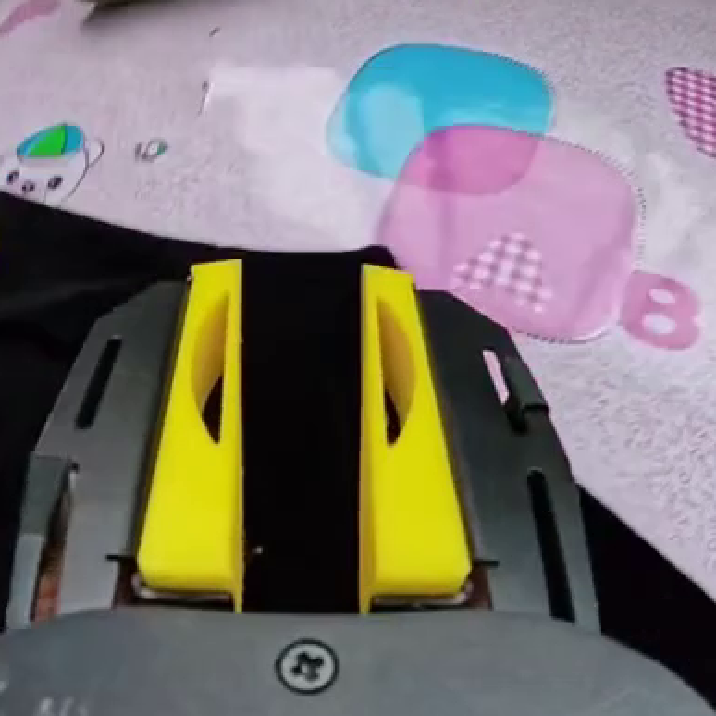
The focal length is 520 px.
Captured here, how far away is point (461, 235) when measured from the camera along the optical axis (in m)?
0.303

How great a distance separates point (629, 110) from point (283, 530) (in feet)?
1.169

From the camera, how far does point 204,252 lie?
292mm

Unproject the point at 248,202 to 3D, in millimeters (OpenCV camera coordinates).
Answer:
(-73, -103, 332)

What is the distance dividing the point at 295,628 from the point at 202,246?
0.907 feet

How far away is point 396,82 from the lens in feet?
1.177

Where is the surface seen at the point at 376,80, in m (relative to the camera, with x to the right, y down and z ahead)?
(0.017, -0.210, 0.361)

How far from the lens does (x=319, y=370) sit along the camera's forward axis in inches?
10.51

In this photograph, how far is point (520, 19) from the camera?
0.371 m

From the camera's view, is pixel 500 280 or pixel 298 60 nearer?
pixel 500 280

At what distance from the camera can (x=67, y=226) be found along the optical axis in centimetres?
32.1

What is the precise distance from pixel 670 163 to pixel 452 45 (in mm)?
195

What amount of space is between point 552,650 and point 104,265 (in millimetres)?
329

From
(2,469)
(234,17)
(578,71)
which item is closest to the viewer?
(2,469)

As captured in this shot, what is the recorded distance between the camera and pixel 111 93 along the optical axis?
0.402 m

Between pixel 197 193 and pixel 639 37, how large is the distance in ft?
1.269

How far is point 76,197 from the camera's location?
0.356m

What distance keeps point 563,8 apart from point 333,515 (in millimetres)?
441

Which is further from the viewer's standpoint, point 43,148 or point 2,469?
point 43,148

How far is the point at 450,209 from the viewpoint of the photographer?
0.311 meters

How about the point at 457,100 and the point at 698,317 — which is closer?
the point at 698,317

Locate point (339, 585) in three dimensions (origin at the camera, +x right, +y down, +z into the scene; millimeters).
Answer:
(-7, 104, 230)

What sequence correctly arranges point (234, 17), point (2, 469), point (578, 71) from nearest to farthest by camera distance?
point (2, 469), point (578, 71), point (234, 17)
